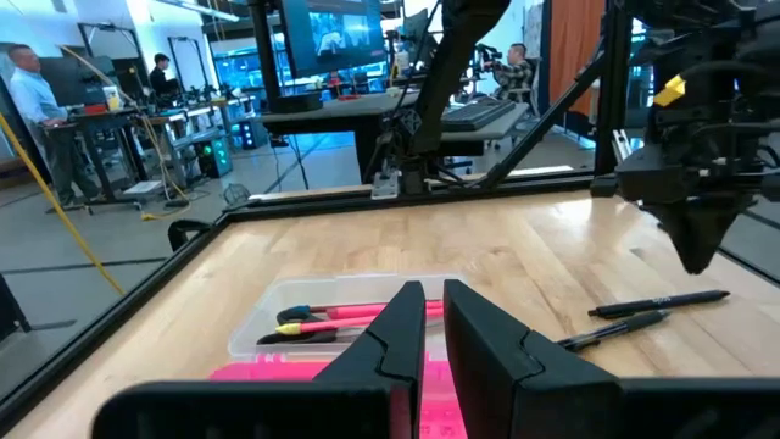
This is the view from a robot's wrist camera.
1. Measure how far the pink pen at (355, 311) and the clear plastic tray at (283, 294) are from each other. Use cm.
9.5 centimetres
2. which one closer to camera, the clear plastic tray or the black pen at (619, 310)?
The black pen
